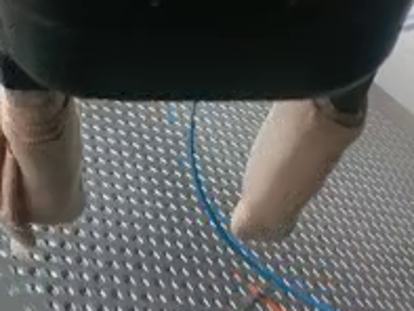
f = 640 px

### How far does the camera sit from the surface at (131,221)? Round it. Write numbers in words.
fifty-nine centimetres

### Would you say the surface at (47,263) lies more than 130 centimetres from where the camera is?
no

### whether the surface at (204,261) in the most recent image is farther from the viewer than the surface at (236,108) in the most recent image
no

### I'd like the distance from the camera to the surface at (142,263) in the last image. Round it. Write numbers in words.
fifty-six centimetres

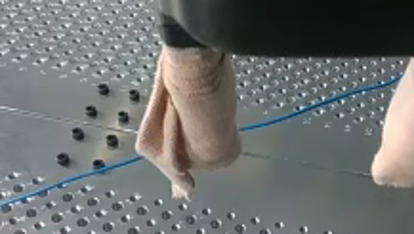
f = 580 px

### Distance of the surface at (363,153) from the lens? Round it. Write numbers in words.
fifty-two centimetres

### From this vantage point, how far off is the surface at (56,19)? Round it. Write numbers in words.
sixty-five centimetres

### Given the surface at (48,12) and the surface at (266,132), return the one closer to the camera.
the surface at (266,132)

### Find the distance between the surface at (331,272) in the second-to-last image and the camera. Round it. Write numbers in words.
sixty-eight centimetres

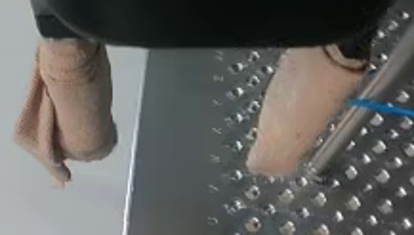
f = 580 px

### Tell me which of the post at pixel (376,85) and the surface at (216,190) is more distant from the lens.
the surface at (216,190)

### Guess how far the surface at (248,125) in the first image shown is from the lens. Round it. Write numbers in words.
seventy-seven centimetres

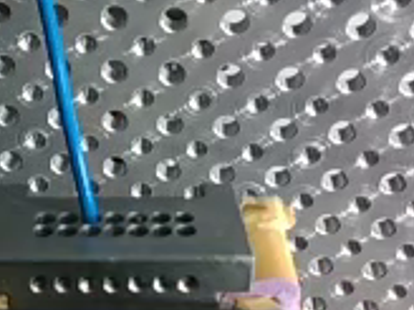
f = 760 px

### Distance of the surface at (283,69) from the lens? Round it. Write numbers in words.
twenty-seven centimetres

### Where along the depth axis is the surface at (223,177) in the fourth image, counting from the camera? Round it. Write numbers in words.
twenty-nine centimetres

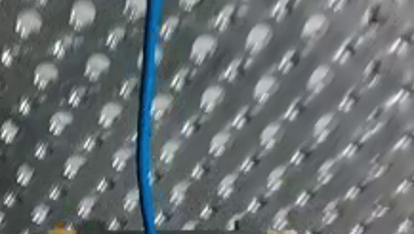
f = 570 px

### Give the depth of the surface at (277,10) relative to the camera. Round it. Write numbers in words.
twenty-one centimetres

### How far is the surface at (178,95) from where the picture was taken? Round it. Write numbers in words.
twenty-two centimetres

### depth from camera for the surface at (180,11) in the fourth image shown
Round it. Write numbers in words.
twenty-five centimetres

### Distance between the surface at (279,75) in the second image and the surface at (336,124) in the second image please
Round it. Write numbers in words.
nine centimetres

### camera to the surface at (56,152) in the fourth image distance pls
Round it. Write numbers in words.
twenty-eight centimetres

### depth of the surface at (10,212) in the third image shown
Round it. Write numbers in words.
thirty-three centimetres

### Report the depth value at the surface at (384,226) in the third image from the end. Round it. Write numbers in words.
thirty-six centimetres

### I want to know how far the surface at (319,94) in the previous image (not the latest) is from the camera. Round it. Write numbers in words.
twenty-seven centimetres

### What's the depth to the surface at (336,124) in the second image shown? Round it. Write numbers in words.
fifty-four centimetres

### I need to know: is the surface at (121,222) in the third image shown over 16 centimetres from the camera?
yes

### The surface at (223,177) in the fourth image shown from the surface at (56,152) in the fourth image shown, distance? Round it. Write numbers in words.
six centimetres

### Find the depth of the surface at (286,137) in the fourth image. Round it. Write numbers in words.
twenty-eight centimetres

